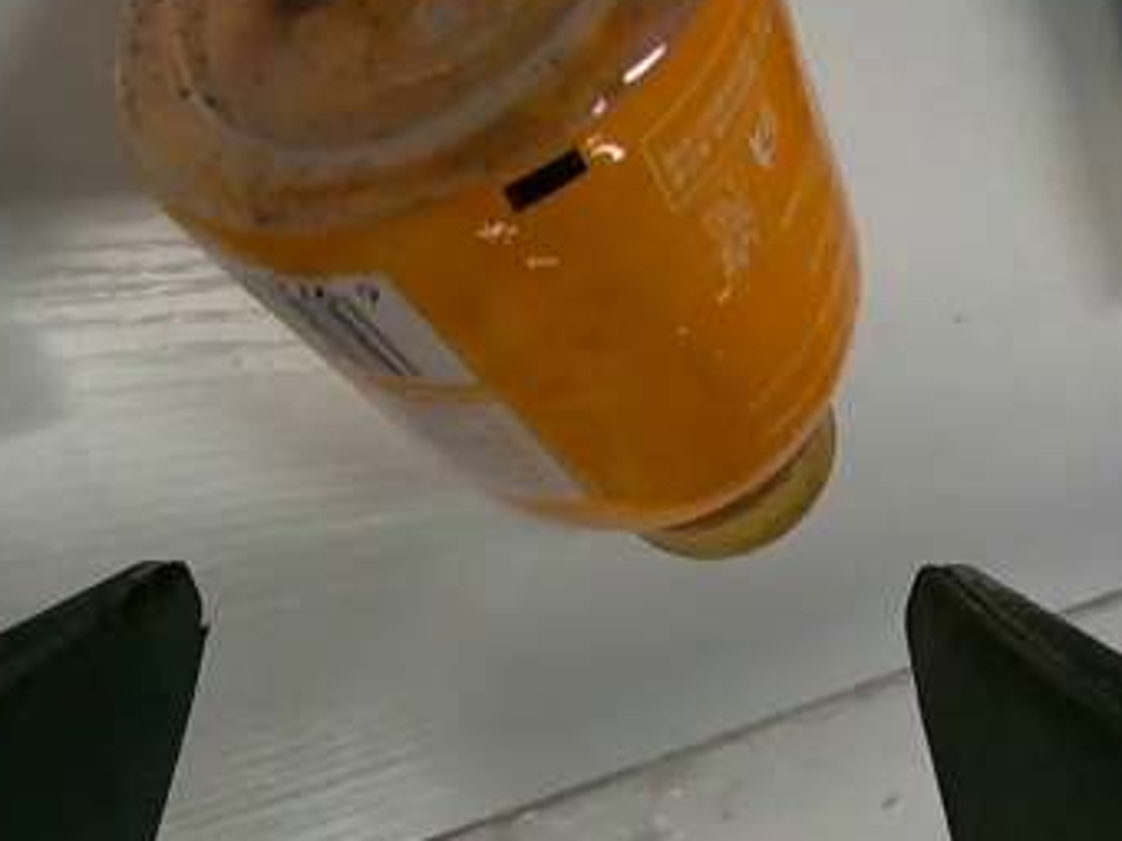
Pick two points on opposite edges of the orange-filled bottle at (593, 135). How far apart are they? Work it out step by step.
Physical span ≈ 5.8 cm
Edges: (213, 250), (804, 72)
Apparent span = sqrt((804 - 213)^2 + (250 - 72)^2) = 617 px
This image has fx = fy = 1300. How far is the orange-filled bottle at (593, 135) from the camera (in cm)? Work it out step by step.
Depth = focal length * physical span / apparent span = 1300 * 5.8 / 617 = 12.2 cm
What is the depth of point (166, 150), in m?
0.12
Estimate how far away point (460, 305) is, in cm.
11.7
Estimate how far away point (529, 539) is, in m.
0.23
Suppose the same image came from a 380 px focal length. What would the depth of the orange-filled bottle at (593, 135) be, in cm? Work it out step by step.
Depth = focal length * physical span / apparent span = 380 * 5.8 / 617 = 3.6 cm
